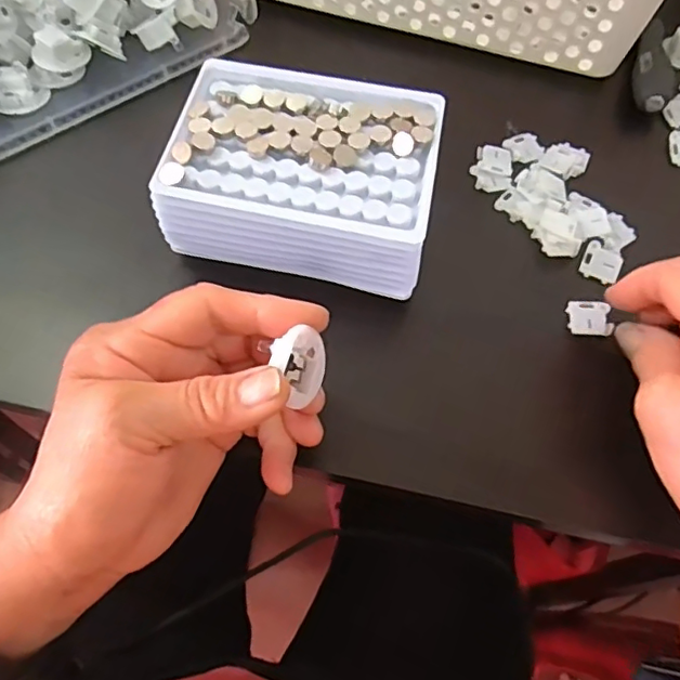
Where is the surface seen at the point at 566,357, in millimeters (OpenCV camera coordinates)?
(119, 9, 323)

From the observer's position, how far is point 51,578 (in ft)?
0.73

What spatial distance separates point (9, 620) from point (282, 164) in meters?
0.23

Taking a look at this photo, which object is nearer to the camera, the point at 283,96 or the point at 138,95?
the point at 283,96

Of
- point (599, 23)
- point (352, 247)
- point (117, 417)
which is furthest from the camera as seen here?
point (599, 23)

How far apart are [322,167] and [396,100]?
2.39 inches

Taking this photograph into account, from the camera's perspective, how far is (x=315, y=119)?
0.31 metres

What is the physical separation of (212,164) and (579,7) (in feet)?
0.79

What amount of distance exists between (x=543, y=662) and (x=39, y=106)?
0.83 metres

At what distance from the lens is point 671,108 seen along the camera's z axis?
0.40m

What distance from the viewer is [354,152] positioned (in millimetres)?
305

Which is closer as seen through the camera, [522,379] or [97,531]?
[97,531]

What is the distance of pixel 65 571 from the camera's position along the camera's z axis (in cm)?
22.4

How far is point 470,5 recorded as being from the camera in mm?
385

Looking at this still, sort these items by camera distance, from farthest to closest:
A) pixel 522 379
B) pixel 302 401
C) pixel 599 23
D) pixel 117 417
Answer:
pixel 599 23
pixel 522 379
pixel 302 401
pixel 117 417

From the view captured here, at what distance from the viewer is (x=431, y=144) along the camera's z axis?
12.24 inches

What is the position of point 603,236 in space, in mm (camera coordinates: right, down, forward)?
(149, -58, 347)

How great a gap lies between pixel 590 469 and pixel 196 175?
241 mm

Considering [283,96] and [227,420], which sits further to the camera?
[283,96]

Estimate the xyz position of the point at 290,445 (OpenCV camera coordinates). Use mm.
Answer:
(-21, 46, 265)

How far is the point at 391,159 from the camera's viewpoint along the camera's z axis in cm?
30.7

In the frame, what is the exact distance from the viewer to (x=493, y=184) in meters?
0.36

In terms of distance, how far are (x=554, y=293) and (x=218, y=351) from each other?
18.7 cm
